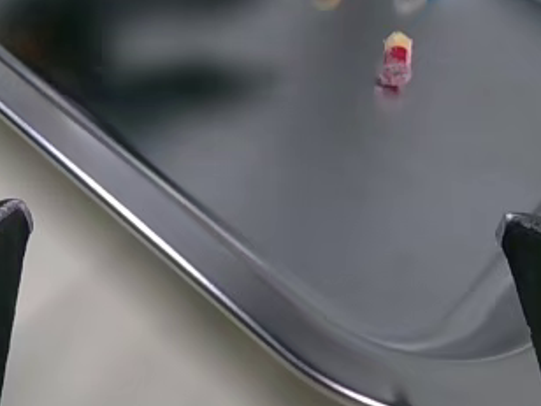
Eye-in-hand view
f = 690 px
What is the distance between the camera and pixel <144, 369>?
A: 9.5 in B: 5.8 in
B
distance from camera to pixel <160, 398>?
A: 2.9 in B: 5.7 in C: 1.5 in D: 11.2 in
B
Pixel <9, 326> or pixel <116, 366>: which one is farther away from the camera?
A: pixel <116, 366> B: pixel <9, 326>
A
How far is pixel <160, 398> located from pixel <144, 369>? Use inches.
0.3 in
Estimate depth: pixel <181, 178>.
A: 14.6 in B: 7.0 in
B
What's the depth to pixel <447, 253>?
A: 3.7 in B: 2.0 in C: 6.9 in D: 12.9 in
C
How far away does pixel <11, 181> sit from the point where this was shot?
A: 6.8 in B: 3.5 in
A
